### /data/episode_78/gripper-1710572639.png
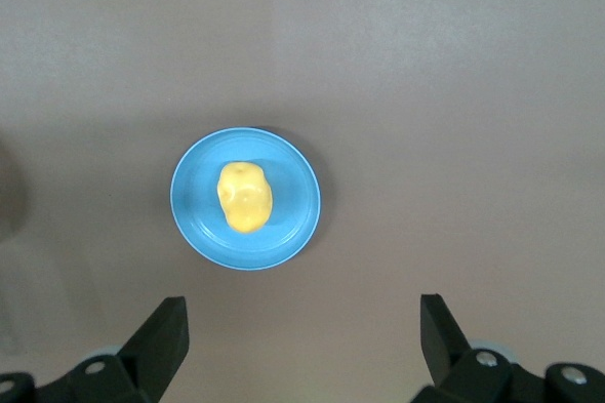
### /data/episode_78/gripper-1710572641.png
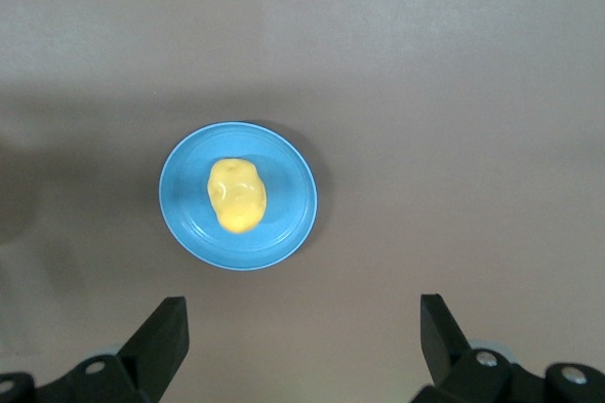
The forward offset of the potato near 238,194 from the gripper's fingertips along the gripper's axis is 30 centimeters.
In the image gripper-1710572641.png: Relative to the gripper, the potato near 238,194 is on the left.
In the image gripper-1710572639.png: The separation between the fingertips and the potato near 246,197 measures 34 centimeters.
